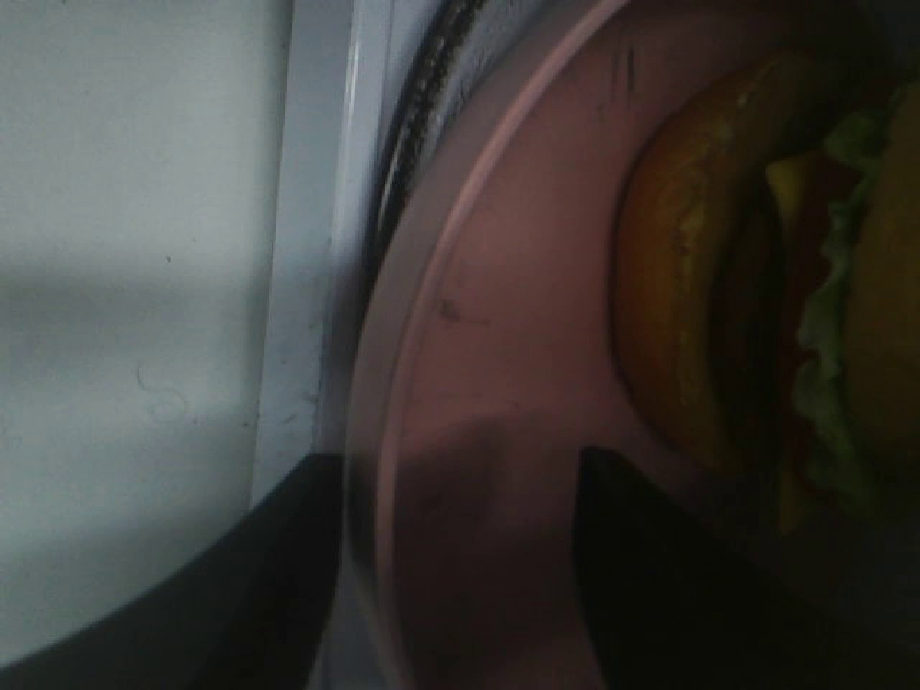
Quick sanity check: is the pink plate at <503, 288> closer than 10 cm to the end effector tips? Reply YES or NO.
YES.
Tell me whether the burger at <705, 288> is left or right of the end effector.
Right.
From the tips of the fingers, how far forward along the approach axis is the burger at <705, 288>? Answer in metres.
About 0.06 m.
